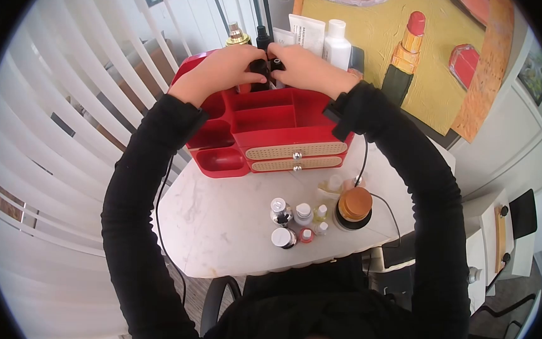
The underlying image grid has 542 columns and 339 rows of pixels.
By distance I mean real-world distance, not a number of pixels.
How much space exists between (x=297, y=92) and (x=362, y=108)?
160 millimetres

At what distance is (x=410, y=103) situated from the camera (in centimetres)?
61.4

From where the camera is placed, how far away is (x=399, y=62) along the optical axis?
558mm

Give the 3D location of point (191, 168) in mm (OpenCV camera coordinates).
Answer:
(-224, -6, 512)

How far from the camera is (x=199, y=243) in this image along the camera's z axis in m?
0.421

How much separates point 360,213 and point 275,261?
0.210 meters

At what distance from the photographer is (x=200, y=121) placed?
0.867 ft

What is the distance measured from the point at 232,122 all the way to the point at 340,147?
0.207 metres

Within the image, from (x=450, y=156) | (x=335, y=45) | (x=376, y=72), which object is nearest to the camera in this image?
(x=335, y=45)

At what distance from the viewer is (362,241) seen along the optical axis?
0.387 m

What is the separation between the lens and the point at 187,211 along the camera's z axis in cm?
46.3

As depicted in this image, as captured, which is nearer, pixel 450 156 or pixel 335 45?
pixel 335 45

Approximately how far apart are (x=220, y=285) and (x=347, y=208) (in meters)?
0.410

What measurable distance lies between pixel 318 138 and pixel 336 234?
0.682 feet

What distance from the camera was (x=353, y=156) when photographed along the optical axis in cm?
43.8

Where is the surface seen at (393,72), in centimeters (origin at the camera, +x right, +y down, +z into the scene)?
(49.1, -39.7, 58.8)

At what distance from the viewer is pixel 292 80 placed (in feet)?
0.842

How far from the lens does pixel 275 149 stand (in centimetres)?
36.7

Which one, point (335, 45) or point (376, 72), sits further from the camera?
point (376, 72)

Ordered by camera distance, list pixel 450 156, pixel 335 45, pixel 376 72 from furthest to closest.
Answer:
pixel 376 72, pixel 450 156, pixel 335 45

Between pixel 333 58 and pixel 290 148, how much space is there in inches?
7.32

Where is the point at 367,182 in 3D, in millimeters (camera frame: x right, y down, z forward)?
(239, 30, 436)
